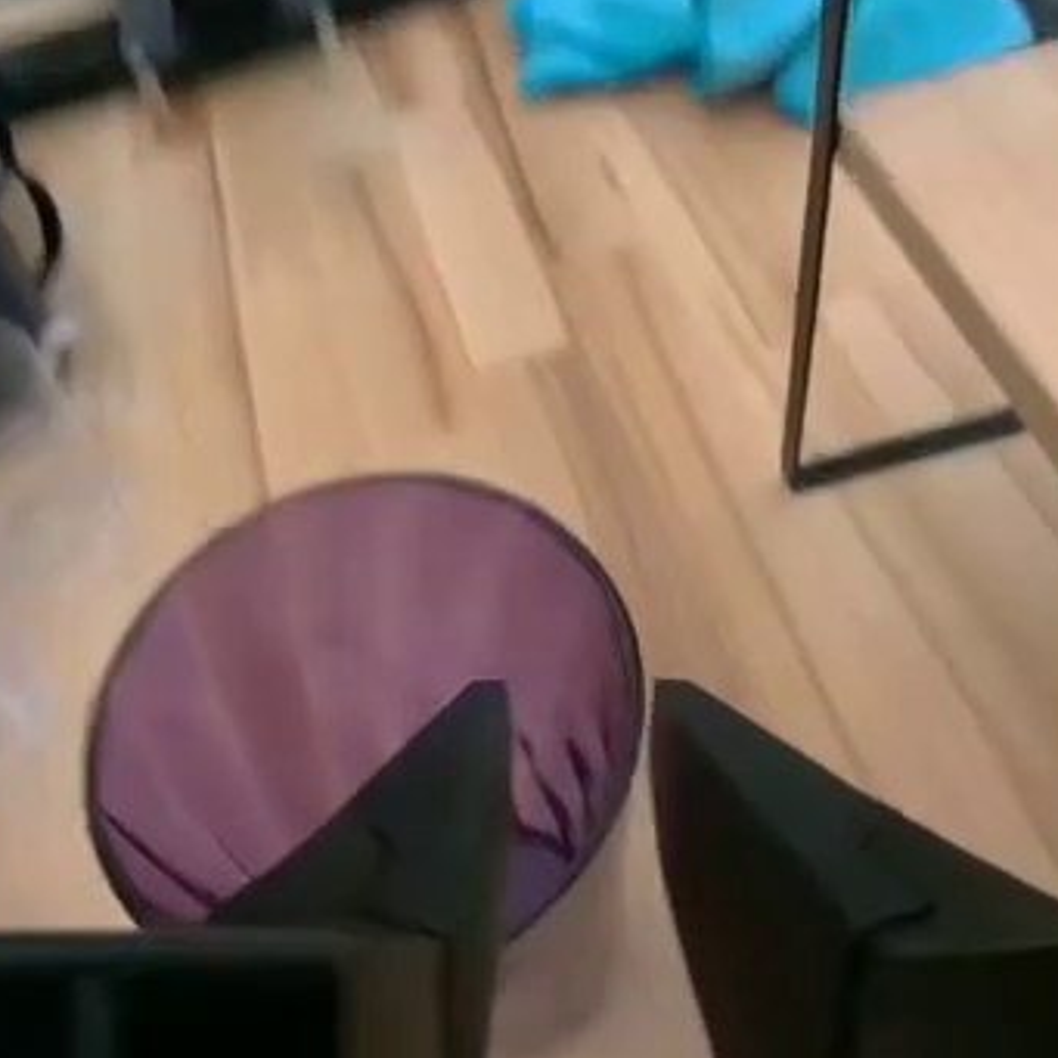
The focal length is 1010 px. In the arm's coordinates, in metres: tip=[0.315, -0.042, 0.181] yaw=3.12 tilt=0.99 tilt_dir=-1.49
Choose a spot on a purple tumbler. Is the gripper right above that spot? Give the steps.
Purple tumbler: pixel (398, 587)
Spot straight below the gripper: (658, 1041)
Error right in the image ≈ -0.039 m
Error up in the image ≈ 0.057 m
Image right, in the arm's axes = (cos(yaw), sin(yaw)) = (cos(3.12), sin(3.12)) = (-1.000, 0.022)
Image up, in the arm's axes = (-sin(yaw), cos(yaw)) = (-0.022, -1.000)
Move = error right × image right + error up × image up = -0.039 × (-1.000, 0.022) + 0.057 × (-0.022, -1.000) = (0.038, -0.058) m
Goal = tip + move = (0.315, -0.042) + (0.038, -0.058) = (0.353, -0.100) m
Distance to move = √(0.038² + (-0.058)²) = 0.069 m
Lined up (within 0.02 m)? 0.069 ≥ 0.02, so no
